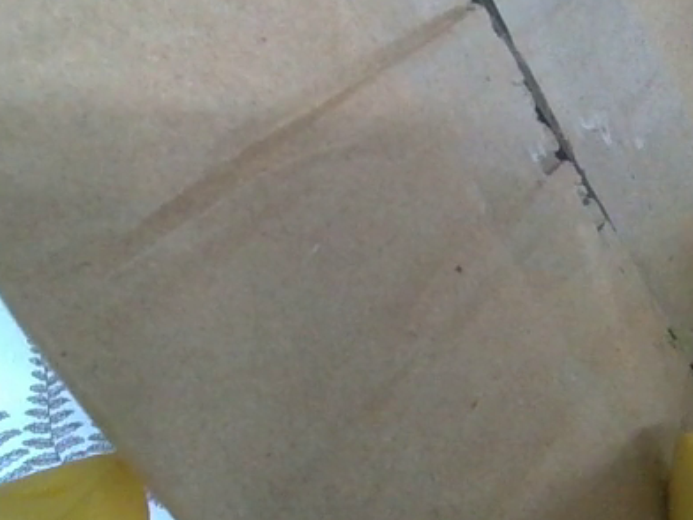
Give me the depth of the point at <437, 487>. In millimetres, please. 77 millimetres
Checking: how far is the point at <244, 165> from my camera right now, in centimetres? 7.2 centimetres
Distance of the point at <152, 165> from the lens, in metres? 0.069 metres
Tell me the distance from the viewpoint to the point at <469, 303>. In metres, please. 0.081 metres
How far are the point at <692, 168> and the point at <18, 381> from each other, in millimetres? 193 millimetres
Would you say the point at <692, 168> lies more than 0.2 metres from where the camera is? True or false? false
